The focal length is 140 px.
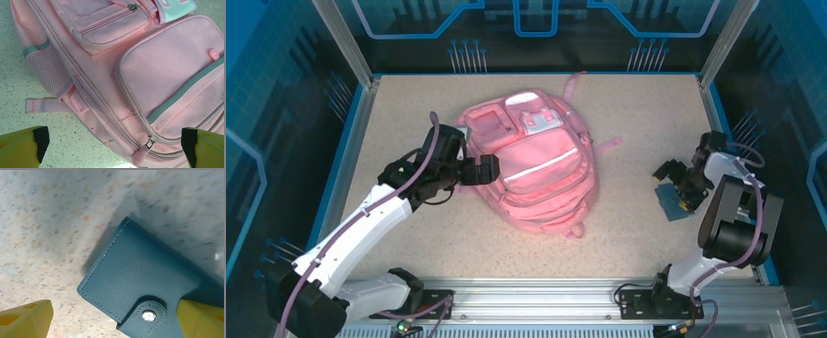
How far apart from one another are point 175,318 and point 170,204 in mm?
73

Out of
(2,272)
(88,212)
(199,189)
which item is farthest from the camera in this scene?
(2,272)

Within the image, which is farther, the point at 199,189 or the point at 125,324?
the point at 125,324

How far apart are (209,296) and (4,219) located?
166 mm

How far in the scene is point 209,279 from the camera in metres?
0.08

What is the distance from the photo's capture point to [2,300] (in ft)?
0.54

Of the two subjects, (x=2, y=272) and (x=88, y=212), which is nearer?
(x=88, y=212)

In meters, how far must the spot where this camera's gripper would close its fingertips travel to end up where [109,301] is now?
0.006

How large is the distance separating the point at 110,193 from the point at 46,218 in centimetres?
5.4

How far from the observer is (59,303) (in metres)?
0.14

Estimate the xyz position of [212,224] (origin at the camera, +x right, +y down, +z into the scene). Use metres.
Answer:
(0.057, -0.018, 0.078)

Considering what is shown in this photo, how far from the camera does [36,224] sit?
0.11 metres

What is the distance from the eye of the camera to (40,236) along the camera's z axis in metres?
0.11

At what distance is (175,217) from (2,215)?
0.14 metres

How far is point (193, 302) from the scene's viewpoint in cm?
8.3

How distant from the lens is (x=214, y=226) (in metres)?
0.08

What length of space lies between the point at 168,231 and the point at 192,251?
20mm

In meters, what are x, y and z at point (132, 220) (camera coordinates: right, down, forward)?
(0.012, -0.022, 0.086)

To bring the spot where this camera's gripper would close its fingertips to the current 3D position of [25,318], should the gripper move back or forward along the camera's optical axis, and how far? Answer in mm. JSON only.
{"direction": "back", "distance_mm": 26}

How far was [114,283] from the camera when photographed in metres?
0.09

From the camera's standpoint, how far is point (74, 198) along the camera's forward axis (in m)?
0.09

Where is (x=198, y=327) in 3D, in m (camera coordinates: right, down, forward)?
(0.045, 0.038, 0.072)

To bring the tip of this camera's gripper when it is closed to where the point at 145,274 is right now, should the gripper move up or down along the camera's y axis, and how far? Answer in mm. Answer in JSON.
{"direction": "up", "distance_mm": 23}

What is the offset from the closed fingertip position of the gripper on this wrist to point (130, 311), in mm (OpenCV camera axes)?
(11, 5, 3)

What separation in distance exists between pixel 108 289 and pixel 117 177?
72 mm

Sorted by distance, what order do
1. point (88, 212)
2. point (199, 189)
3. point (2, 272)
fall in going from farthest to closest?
1. point (2, 272)
2. point (88, 212)
3. point (199, 189)
